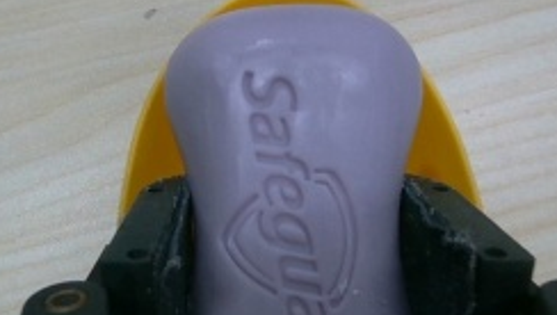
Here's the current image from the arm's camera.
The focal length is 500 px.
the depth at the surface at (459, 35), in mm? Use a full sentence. Looking through the camera, the surface at (459, 35) is about 182 millimetres away.
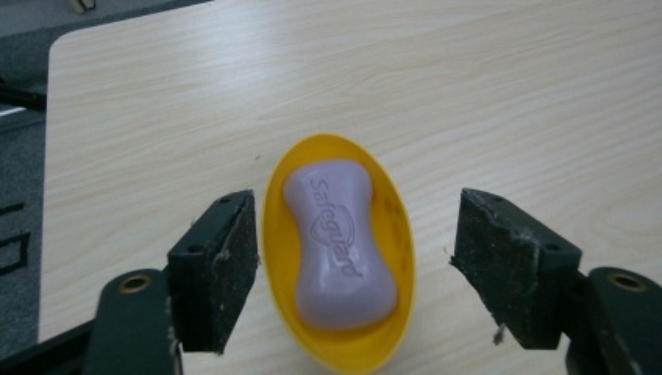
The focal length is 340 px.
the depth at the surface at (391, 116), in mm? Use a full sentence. Looking through the camera, the surface at (391, 116) is about 278 millimetres away.
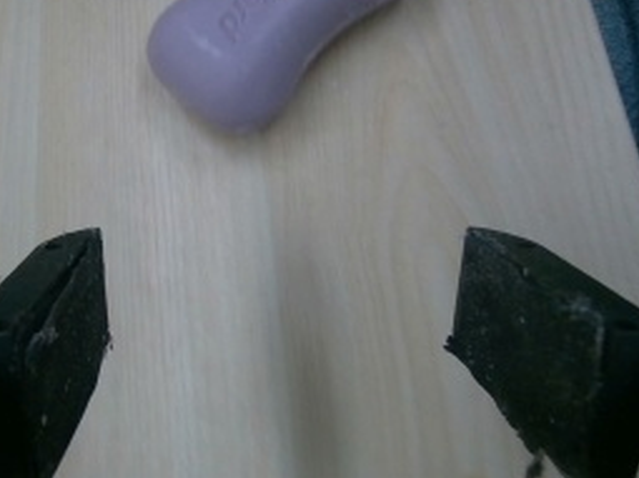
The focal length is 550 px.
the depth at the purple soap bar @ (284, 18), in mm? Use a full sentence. Looking through the camera, the purple soap bar @ (284, 18) is about 157 millimetres away.
